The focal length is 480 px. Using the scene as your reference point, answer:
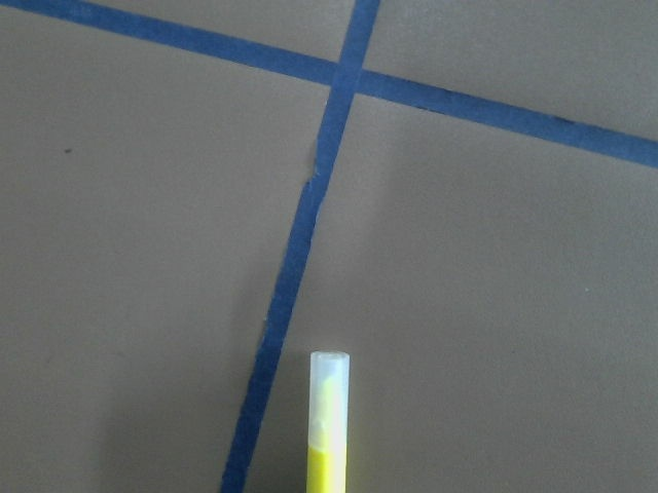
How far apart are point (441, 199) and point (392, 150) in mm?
29

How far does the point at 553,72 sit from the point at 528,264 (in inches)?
3.10

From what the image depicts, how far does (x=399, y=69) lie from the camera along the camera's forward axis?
197 millimetres

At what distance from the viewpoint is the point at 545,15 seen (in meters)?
0.193

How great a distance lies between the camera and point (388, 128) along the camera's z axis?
198 millimetres

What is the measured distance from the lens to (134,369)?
0.206 meters

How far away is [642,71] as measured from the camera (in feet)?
0.624

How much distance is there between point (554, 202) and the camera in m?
0.193

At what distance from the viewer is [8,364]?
211 millimetres

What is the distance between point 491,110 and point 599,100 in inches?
1.69

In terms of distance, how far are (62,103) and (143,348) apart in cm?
11.4

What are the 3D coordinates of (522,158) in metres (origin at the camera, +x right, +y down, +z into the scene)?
(0.078, -0.035, 0.194)

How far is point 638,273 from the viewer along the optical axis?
191 millimetres

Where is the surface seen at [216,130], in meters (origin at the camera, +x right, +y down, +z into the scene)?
(-0.049, -0.049, 0.204)

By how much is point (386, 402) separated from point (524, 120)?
0.129 m

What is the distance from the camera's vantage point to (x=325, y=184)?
0.200m

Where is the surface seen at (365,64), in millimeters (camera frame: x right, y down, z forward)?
(15, -76, 198)

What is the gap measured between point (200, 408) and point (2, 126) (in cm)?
15.3
